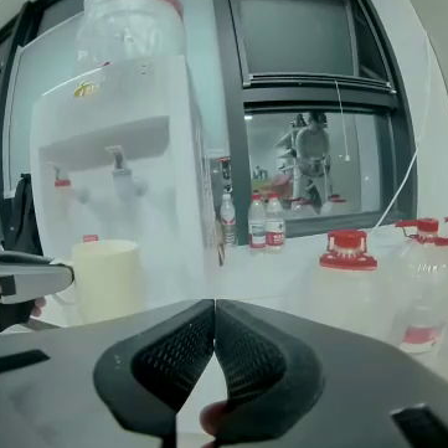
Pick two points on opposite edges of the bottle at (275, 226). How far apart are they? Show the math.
True size ≈ 21.3 cm
Edges: (275, 194), (275, 251)
Size in pixels = 251 − 194 = 57 px
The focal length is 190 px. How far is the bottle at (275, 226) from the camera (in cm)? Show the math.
Depth = focal length × true size / size in pixels = 190 × 21.3 / 57 = 71.0 cm
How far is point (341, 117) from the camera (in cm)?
98.2
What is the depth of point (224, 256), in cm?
69.8
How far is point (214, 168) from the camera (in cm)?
90.0
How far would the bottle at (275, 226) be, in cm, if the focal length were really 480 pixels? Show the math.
Depth = focal length × true size / size in pixels = 480 × 21.3 / 57 = 179.4 cm
